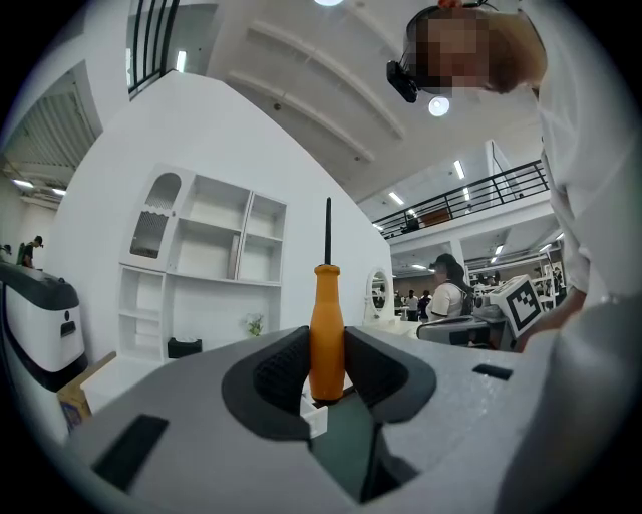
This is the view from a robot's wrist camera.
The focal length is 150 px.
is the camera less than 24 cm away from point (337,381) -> yep
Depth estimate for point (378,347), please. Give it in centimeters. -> Roughly 7.5 cm from the viewpoint.
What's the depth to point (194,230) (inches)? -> Maybe 32.0 in.
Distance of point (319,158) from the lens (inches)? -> Close to 188.1 in.
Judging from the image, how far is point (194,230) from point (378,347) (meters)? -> I'd say 1.165 m.
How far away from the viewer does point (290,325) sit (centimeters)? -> It's 115.3 cm away.
